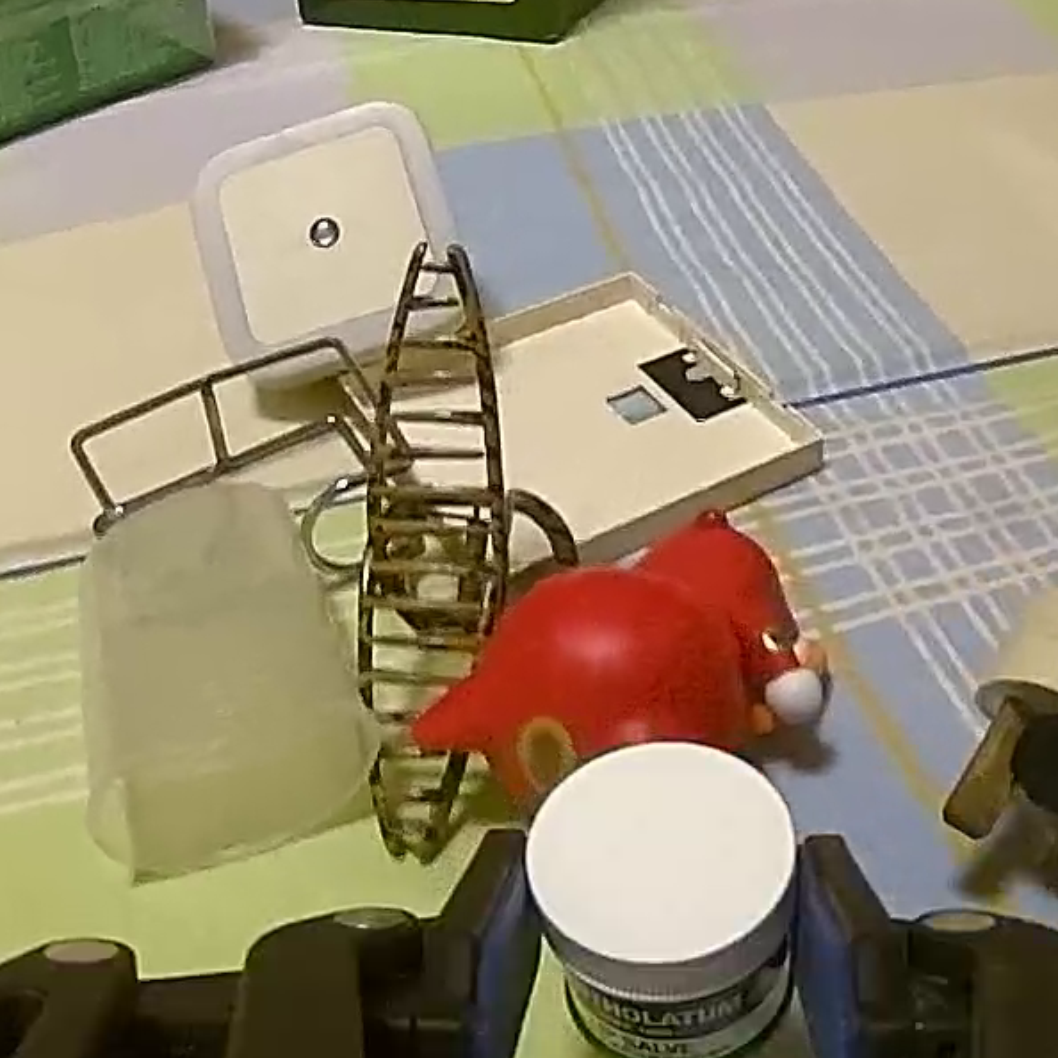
For a time-of-flight sensor at the lens, would the white square night light or the white lid return its echo later? Pick the white square night light or the white lid.
(A) the white lid (B) the white square night light
B
If a detector's box slid from the white square night light onto the white lid by mistake, did it slide left or right?
(A) right (B) left
A
With only leftward moves allowed in the camera's view, which of the white lid or the white square night light should be moved to close the gap between them?
(A) the white square night light (B) the white lid
B
If I tell someone to run a cable straight from the camera to one object, which needs more cable, the white square night light or the white lid?
(A) the white square night light (B) the white lid
A
